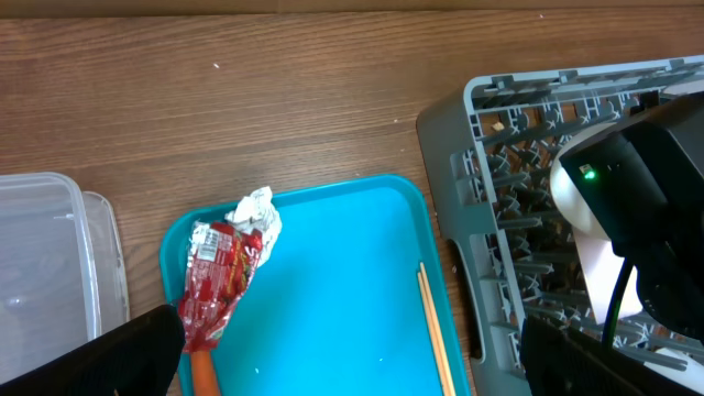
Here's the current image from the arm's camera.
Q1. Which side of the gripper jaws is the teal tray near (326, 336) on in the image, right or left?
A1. left

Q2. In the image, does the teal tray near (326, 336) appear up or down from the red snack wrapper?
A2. down

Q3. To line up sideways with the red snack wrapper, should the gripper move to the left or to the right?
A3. left

